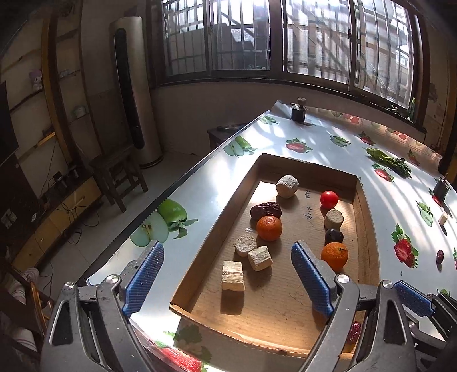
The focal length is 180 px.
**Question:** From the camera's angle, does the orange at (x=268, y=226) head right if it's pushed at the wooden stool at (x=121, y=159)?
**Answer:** no

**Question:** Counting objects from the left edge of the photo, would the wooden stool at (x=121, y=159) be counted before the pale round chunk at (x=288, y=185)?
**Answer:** yes

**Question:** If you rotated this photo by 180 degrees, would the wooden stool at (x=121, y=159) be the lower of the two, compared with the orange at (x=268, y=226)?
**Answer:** yes

